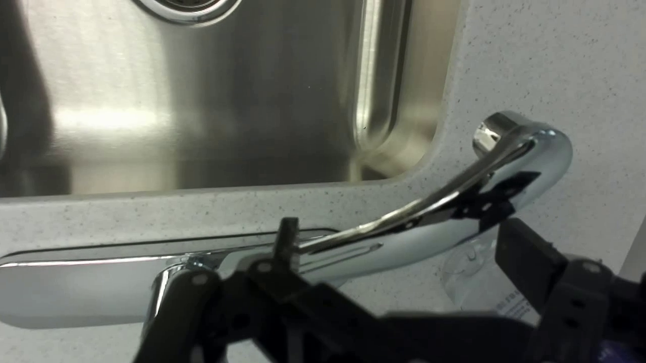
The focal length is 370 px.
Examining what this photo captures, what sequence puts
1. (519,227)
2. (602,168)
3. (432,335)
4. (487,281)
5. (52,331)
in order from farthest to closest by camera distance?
(602,168)
(487,281)
(52,331)
(519,227)
(432,335)

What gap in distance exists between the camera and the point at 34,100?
13.49 inches

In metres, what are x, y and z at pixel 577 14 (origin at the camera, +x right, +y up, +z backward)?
(0.187, 0.124, -0.273)

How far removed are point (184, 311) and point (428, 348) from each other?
0.060 m

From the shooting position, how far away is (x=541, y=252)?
126mm

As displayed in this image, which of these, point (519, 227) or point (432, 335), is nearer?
point (432, 335)

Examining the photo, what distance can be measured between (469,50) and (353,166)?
0.547 ft

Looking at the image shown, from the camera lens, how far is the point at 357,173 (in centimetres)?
37.9

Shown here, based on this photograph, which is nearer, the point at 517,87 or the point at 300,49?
the point at 517,87

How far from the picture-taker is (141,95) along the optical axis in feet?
1.203

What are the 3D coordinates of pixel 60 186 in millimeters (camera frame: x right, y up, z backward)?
(-218, -4, -306)

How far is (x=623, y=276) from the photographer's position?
0.411m

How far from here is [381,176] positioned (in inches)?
12.43

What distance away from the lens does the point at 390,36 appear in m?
0.362

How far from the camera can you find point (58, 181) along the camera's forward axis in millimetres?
317

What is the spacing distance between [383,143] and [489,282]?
0.550ft

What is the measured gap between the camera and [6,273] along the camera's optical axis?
0.237m

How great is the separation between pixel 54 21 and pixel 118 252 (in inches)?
8.92

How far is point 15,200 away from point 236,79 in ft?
0.710

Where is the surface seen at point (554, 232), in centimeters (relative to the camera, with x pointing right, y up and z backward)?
(22.3, -4.9, -36.0)

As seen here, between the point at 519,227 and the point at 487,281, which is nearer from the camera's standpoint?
the point at 519,227

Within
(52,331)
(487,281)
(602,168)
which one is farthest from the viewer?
(602,168)

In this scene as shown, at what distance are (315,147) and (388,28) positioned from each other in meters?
0.142
